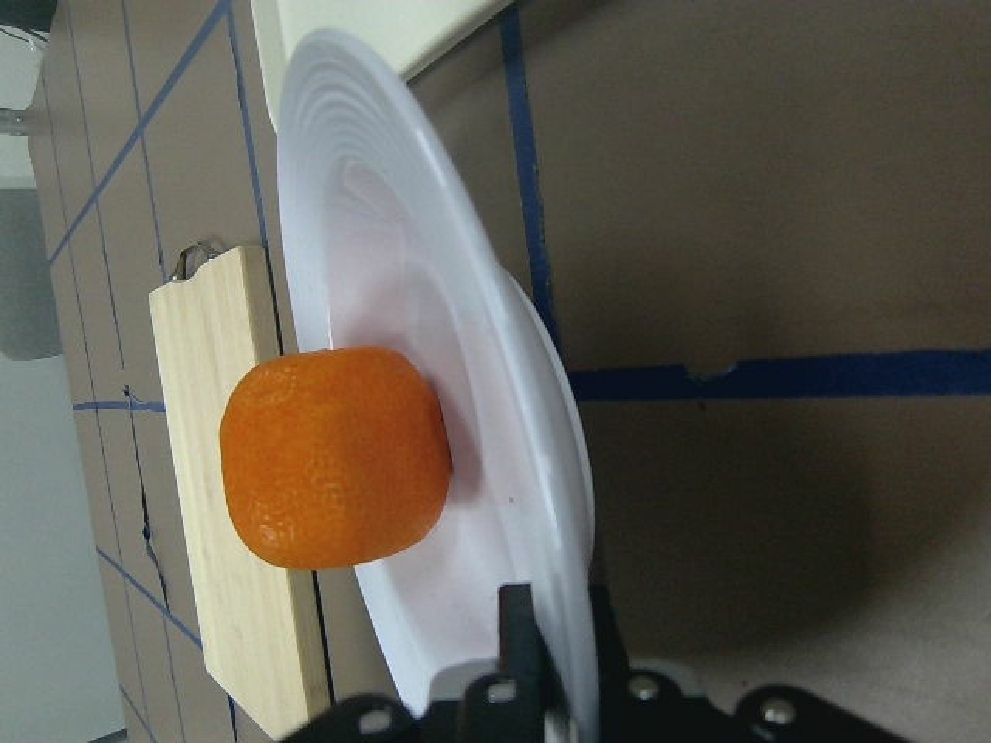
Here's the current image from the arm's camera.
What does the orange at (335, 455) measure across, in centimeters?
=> 6.2
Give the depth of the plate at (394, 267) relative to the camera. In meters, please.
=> 0.226
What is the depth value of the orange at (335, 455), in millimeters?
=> 187
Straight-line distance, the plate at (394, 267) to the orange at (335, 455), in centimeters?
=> 6.8
